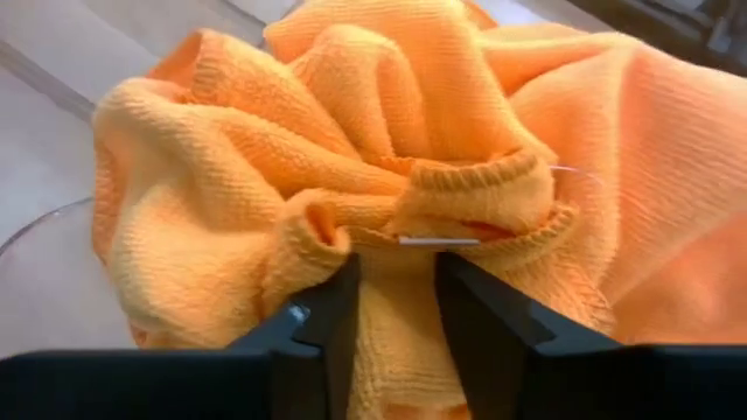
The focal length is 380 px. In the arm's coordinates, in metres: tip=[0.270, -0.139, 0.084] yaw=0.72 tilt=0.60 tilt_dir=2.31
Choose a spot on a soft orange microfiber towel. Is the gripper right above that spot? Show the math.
Soft orange microfiber towel: pixel (343, 144)
Where the gripper would land: (408, 271)
Gap right in the image: about -0.018 m
Gap up in the image: about 0.034 m
Image right, in the arm's axes = (cos(yaw), sin(yaw)) = (cos(0.72), sin(0.72)) = (0.752, 0.659)
Image up, in the arm's axes = (-sin(yaw), cos(yaw)) = (-0.659, 0.752)
Move = gap right * image right + gap up * image up = -0.018 * (0.752, 0.659) + 0.034 * (-0.659, 0.752) = (-0.036, 0.014) m
New position = tip + move = (0.270, -0.139) + (-0.036, 0.014) = (0.234, -0.125) m
Length of the move = sqrt((-0.036)^2 + 0.014^2) = 0.039 m
Lined up (within 0.02 m)? 0.039 >= 0.02, so no
